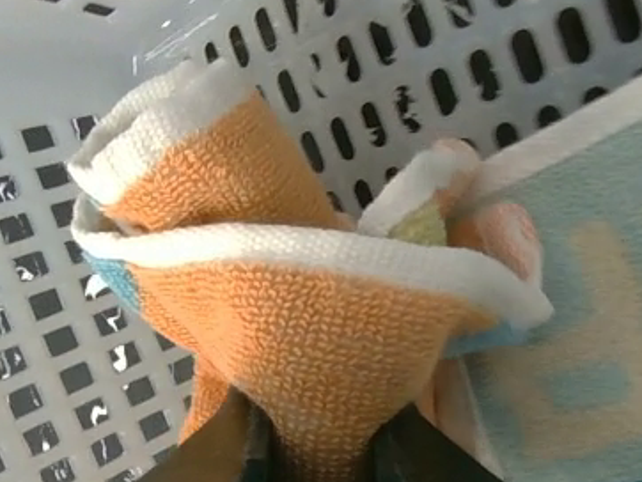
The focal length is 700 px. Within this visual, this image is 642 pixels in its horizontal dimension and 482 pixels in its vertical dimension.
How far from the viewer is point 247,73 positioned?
0.179 metres

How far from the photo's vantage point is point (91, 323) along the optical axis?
0.611ft

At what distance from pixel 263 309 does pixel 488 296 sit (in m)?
0.034

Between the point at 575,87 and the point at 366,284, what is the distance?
0.221ft

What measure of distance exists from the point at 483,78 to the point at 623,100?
0.039 metres

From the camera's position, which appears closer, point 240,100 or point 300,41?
point 240,100

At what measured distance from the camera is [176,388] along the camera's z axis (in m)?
0.197

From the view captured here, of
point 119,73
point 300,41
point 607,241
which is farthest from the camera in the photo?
point 119,73

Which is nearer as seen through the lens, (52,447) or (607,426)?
(607,426)

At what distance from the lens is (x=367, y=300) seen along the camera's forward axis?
0.097 metres

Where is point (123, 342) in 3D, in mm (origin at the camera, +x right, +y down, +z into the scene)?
(-54, 28, 190)

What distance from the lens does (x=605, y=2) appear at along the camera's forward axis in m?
0.129

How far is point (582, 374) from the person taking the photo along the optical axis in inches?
5.01

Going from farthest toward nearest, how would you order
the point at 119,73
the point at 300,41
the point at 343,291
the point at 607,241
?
the point at 119,73 > the point at 300,41 > the point at 607,241 > the point at 343,291

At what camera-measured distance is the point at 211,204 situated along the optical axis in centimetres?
10.9

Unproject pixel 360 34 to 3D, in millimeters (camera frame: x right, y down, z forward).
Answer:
(9, -46, 159)

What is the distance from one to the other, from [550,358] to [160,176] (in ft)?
0.258

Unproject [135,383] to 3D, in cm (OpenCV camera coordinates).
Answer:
(-5.1, 3.9, 19.0)

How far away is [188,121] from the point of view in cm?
10.8

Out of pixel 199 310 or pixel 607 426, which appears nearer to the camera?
pixel 199 310

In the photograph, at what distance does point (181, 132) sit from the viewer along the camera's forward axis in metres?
0.108

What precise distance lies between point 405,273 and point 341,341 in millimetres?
13

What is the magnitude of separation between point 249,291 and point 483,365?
6.1 cm
